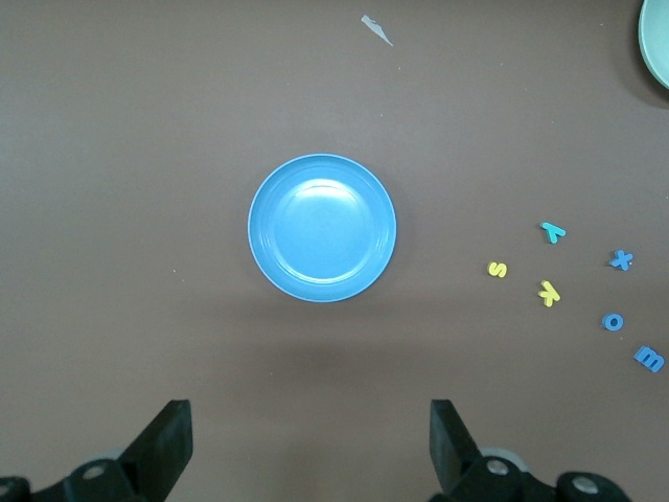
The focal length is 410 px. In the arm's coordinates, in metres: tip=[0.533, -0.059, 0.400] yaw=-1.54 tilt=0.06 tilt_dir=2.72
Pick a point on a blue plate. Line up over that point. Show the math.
Blue plate: pixel (321, 214)
Going straight down, the gripper lands at: (338, 259)
Offset right in the image ≈ -0.022 m
Offset up in the image ≈ 0.062 m
Image right, in the arm's axes = (cos(yaw), sin(yaw)) = (cos(-1.54), sin(-1.54)) = (0.031, -1.000)
Image up, in the arm's axes = (-sin(yaw), cos(yaw)) = (1.000, 0.031)
Move = offset right × image right + offset up × image up = -0.022 × (0.031, -1.000) + 0.062 × (1.000, 0.031) = (0.061, 0.024) m
Goal = tip + move = (0.533, -0.059) + (0.061, 0.024) = (0.594, -0.035) m
Distance to move = √(0.061² + 0.024²) = 0.066 m
Already lined up (within 0.02 m)? 0.066 ≥ 0.02, so no
